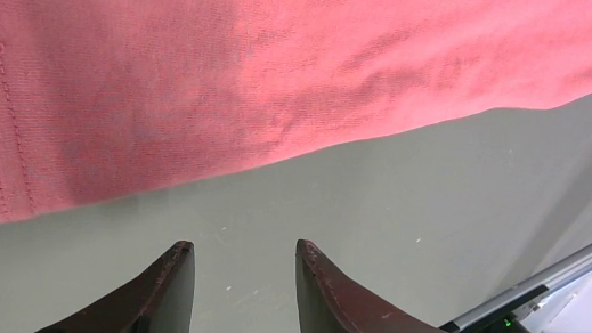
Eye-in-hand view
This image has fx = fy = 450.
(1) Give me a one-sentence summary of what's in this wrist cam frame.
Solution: A pinkish-red piece of fabric lies on a plain grey surface, with two dark gripper fingers at the bottom and a metal rail in the lower right corner.
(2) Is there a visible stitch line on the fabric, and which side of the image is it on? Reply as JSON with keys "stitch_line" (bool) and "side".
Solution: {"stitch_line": true, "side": "left"}
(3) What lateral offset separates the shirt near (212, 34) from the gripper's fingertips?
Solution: left 0.4 inches
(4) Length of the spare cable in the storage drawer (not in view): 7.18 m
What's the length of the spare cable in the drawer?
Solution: 7.18 m
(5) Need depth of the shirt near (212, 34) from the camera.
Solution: 4.9 inches
